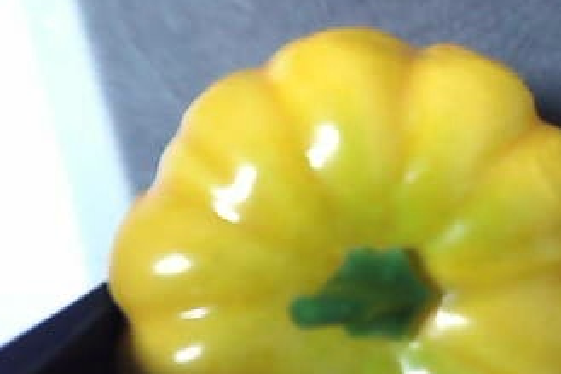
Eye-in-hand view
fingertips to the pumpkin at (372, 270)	2.7 cm.
